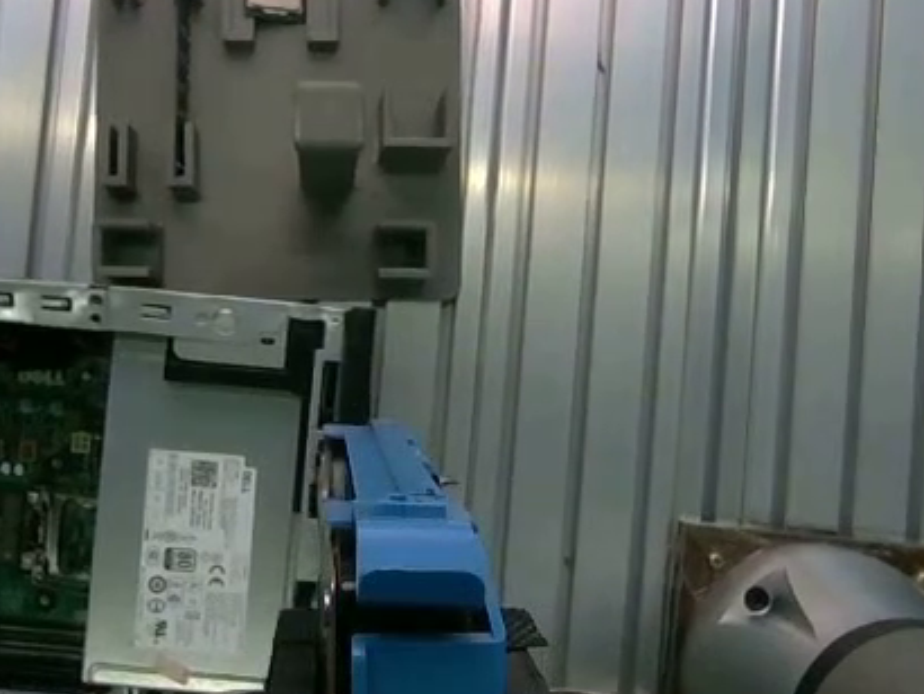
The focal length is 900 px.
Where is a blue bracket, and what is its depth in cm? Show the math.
Pixel: (427, 679)
Endpoints: (355, 635), (500, 621)
Span in pixels = √((500 - 355)² + (635 - 621)²) = 146 px
Real span ≈ 2.1 cm
Distance from the camera = focal length · real span / span in pixels = 900 · 2.1 / 146 = 12.9 cm
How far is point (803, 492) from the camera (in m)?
0.509
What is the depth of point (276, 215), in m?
0.507
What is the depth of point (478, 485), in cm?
50.8
